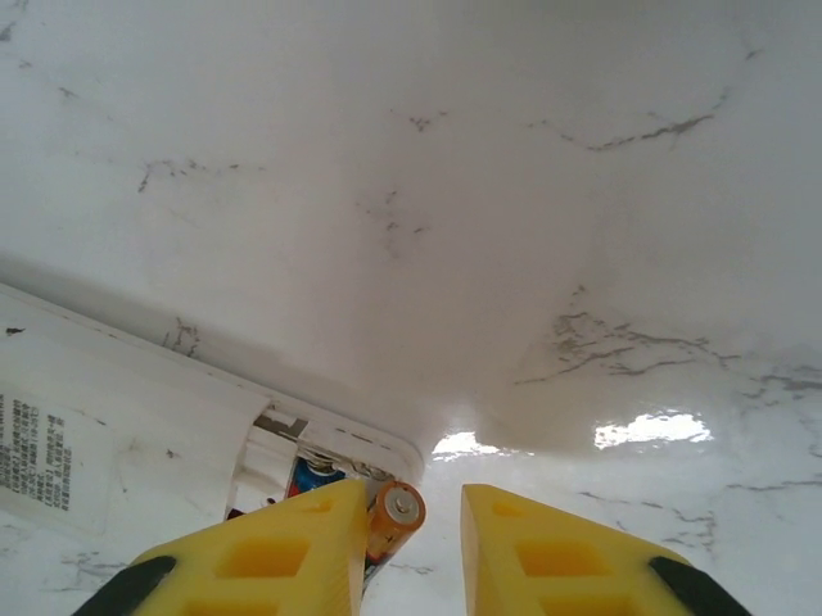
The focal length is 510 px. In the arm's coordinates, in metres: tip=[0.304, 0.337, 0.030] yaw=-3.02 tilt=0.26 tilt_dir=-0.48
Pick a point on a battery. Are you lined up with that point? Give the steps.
Battery: pixel (394, 511)
Spot straight below the gripper: (414, 507)
Error right in the image ~ -0.003 m
Error up in the image ~ -0.001 m
Image right, in the arm's axes = (cos(yaw), sin(yaw)) = (cos(-3.02), sin(-3.02)) = (-0.993, -0.121)
Image up, in the arm's axes = (-sin(yaw), cos(yaw)) = (0.121, -0.993)
Move = error right * image right + error up * image up = -0.003 * (-0.993, -0.121) + (-0.001) * (0.121, -0.993) = (0.003, 0.001) m
Goal = tip + move = (0.304, 0.337) + (0.003, 0.001) = (0.307, 0.338) m
Distance to move = sqrt(0.003**2 + 0.001**2) = 0.003 m
Lined up (within 0.02 m)? 0.003 < 0.02, so yes
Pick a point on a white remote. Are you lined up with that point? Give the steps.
White remote: pixel (154, 411)
Spot straight below the gripper: (414, 507)
Error right in the image ~ -0.054 m
Error up in the image ~ 0.012 m
Image right, in the arm's axes = (cos(yaw), sin(yaw)) = (cos(-3.02), sin(-3.02)) = (-0.993, -0.121)
Image up, in the arm's axes = (-sin(yaw), cos(yaw)) = (0.121, -0.993)
Move = error right * image right + error up * image up = -0.054 * (-0.993, -0.121) + 0.012 * (0.121, -0.993) = (0.055, -0.005) m
Goal = tip + move = (0.304, 0.337) + (0.055, -0.005) = (0.359, 0.332) m
Distance to move = sqrt(0.055**2 + (-0.005)**2) = 0.055 m
Lined up (within 0.02 m)? 0.055 >= 0.02, so no
